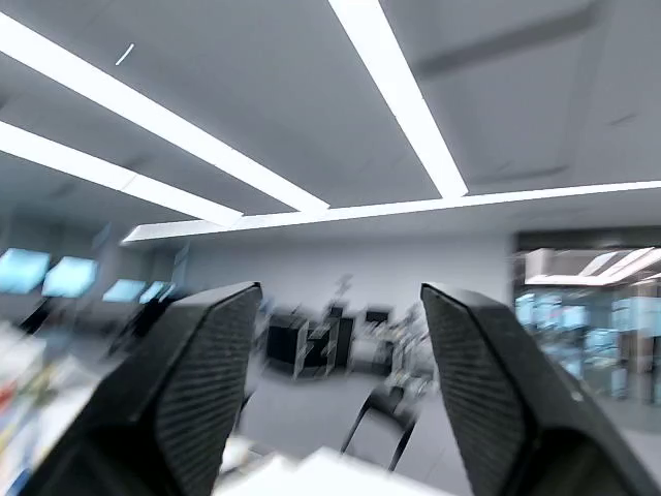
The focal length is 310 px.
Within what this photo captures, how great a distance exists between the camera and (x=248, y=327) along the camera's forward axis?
0.090 meters

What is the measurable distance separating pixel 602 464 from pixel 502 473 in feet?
0.058

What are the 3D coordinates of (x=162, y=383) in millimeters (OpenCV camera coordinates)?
(-29, 19, 53)

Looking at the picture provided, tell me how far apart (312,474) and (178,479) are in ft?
2.597

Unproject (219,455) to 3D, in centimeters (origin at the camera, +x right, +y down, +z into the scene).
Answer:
(-2.7, 4.2, 7.2)

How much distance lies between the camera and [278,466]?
2.410 feet

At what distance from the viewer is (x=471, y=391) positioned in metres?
0.070

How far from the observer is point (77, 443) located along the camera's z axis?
0.144ft

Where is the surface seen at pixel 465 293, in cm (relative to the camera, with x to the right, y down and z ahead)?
(3.3, 0.6, 8.0)

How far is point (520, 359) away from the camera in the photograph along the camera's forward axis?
0.061 metres

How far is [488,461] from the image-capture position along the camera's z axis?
6.4cm

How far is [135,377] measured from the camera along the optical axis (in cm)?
5.4

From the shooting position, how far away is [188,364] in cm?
5.9

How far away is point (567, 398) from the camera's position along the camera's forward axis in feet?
0.177

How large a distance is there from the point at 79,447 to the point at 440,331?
0.254ft
